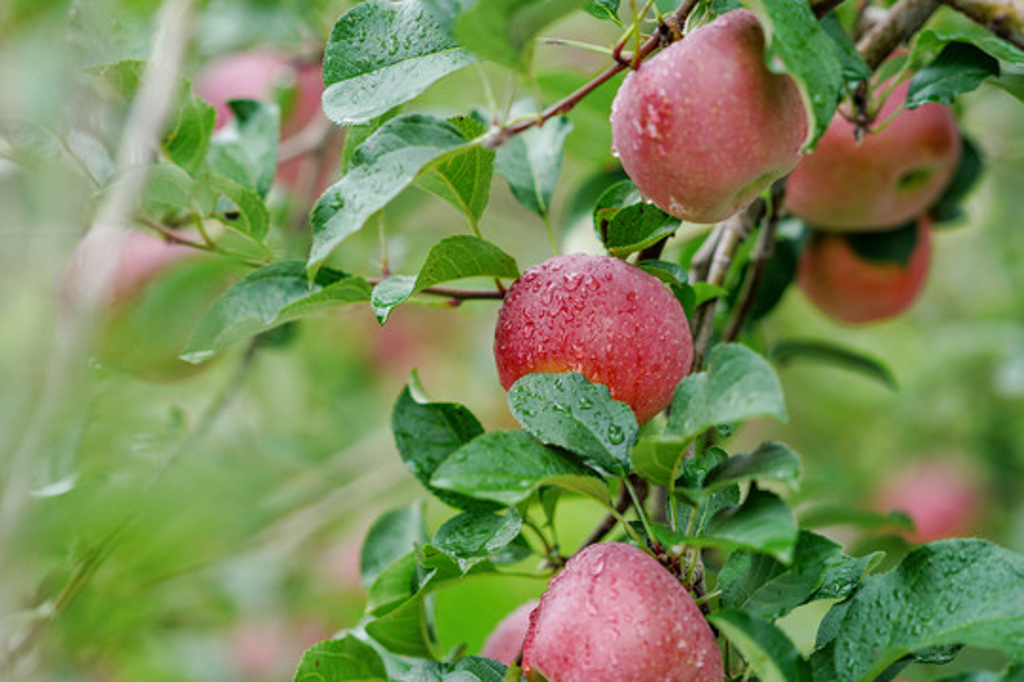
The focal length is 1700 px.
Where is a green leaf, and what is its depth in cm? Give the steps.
Location: (270, 304)
Opposite edges: (182, 351), (361, 277)
Apparent span = sqrt((361 - 182)^2 + (351 - 277)^2) = 194 px
Physical span ≈ 7.7 cm
Distance from the camera = focal length * physical span / apparent span = 1700 * 7.7 / 194 = 67.5 cm
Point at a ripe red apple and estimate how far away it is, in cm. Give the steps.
Location: (708, 122)
Opposite edges: (660, 207), (759, 23)
Apparent span = sqrt((759 - 660)^2 + (207 - 23)^2) = 209 px
Physical span ≈ 7.3 cm
Distance from the camera = focal length * physical span / apparent span = 1700 * 7.3 / 209 = 59.4 cm
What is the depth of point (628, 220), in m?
0.66
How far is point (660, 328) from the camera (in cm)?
63.2
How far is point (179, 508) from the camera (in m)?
0.48
